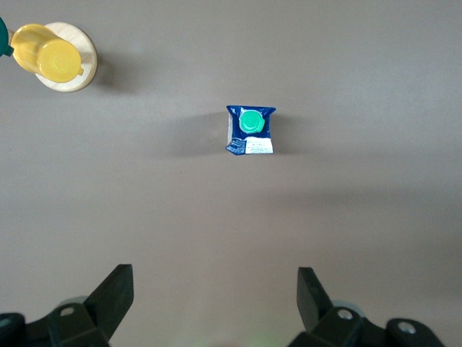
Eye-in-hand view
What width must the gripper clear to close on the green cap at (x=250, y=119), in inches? 1.3 in.
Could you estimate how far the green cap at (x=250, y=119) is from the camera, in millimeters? 388 mm.
